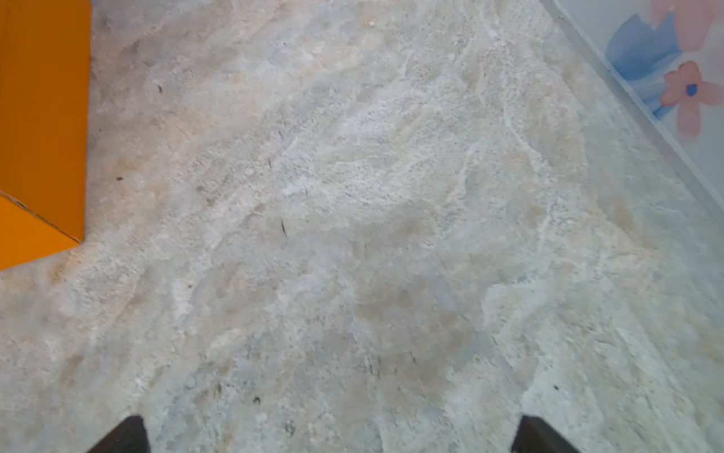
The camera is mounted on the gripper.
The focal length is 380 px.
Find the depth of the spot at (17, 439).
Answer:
19.1 cm.
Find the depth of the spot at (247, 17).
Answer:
32.2 cm.
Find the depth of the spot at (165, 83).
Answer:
29.5 cm.
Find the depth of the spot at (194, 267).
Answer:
22.6 cm.
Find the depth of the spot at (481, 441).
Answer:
18.2 cm.
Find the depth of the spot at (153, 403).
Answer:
19.5 cm.
